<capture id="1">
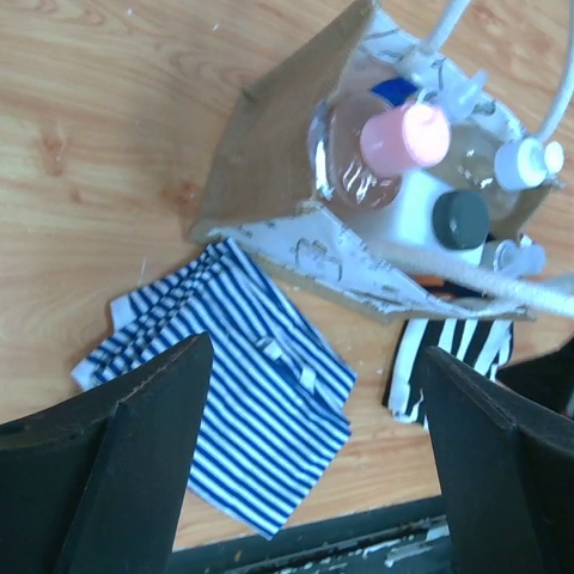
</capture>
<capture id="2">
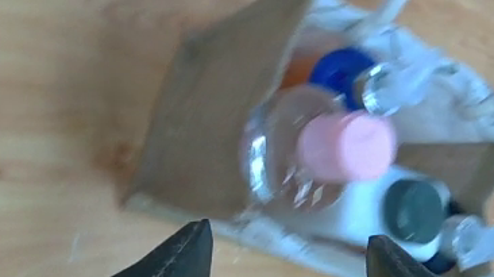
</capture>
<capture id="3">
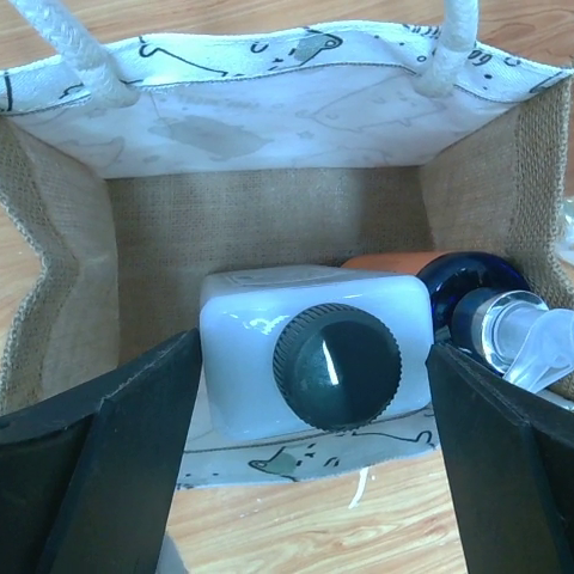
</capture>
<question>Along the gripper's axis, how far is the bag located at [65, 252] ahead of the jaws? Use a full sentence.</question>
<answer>The approach depth from the fingertips to the bag located at [65, 252] is about 4 centimetres.</answer>
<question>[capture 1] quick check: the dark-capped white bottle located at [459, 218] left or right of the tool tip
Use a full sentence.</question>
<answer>Horizontally, the dark-capped white bottle located at [459, 218] is offset from the gripper to the right.</answer>
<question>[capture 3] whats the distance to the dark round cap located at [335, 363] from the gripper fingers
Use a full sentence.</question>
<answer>The dark round cap located at [335, 363] lies roughly 2 centimetres from the fingertips.</answer>
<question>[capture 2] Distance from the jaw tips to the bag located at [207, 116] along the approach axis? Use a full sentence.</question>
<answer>The gripper's remaining advance to be level with the bag located at [207, 116] is 13 centimetres.</answer>
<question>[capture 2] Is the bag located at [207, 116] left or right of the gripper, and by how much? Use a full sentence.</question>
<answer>The lateral shift required before the jaws line up with the bag located at [207, 116] is 5 centimetres left.</answer>
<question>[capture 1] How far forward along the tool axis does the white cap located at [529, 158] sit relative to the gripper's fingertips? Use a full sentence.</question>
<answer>The axial distance from the jaws to the white cap located at [529, 158] is 17 centimetres.</answer>
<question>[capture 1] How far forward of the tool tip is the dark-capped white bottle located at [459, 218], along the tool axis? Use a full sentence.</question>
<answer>Measured along the approach axis, the fingertips are short of the dark-capped white bottle located at [459, 218] by 12 centimetres.</answer>
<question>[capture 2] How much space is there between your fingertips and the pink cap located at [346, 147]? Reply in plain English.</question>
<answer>Straight-line range from the fingertips to the pink cap located at [346, 147]: 8 centimetres.</answer>
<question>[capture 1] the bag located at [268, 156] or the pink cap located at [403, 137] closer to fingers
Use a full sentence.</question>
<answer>The fingertips lie closer to one of the bag located at [268, 156] and the pink cap located at [403, 137]: the pink cap.</answer>
